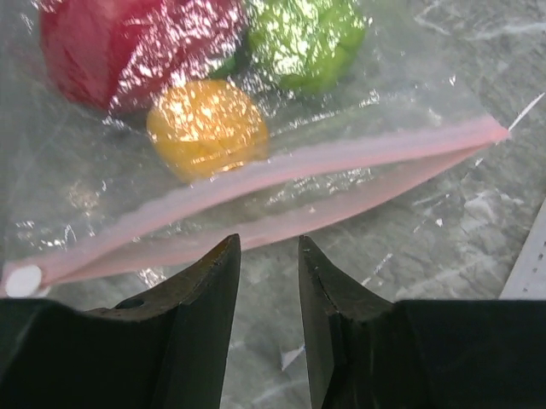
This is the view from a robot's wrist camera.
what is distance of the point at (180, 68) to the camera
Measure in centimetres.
About 16.6 cm.
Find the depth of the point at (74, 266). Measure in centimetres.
Looks like 16.7 cm.
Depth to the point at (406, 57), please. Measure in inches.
Roughly 9.8 in from the viewpoint.
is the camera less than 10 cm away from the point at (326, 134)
No
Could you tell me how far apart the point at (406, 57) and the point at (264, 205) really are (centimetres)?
Estimated: 15.6 cm.
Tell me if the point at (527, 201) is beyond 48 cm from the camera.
No
